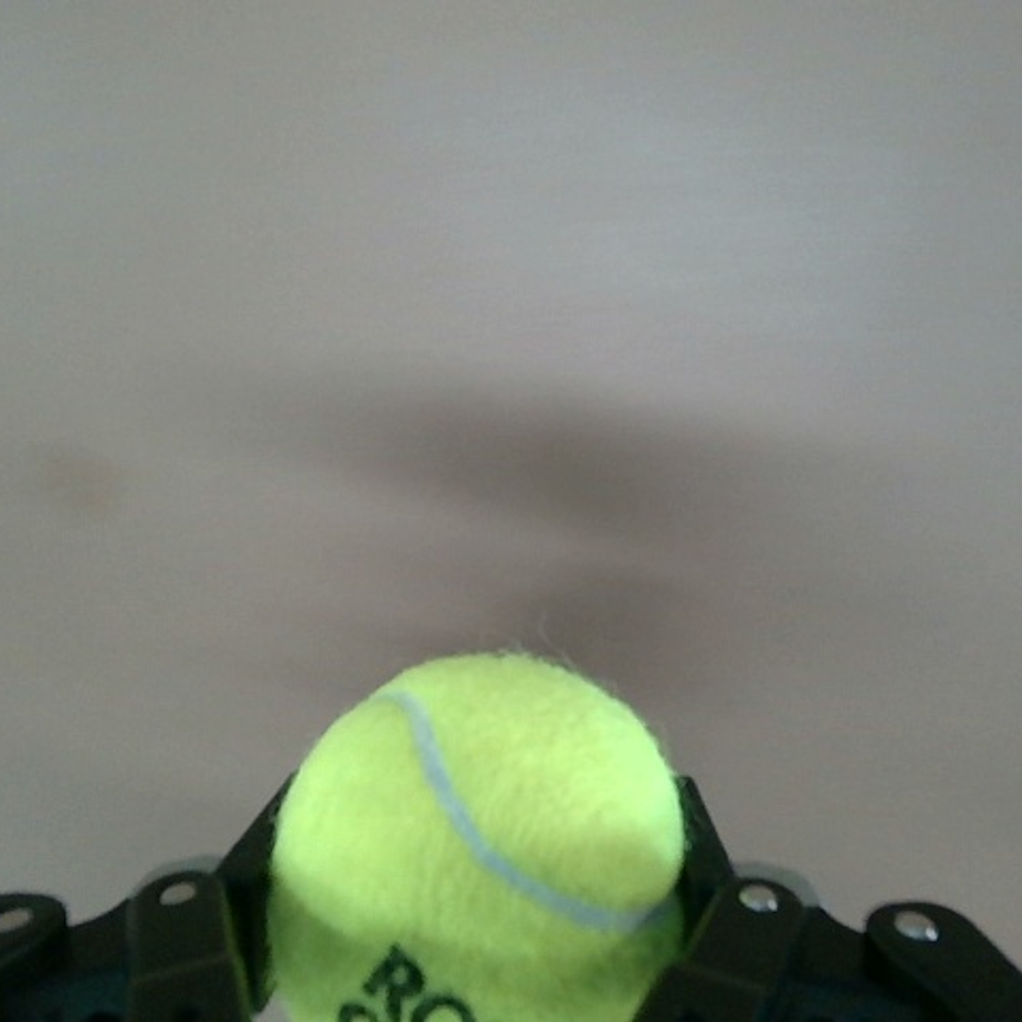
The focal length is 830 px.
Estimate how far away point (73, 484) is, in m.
0.315
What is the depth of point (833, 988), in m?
0.102
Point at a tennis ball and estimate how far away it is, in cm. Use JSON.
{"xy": [477, 850], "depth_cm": 11.5}
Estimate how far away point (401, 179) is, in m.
0.282
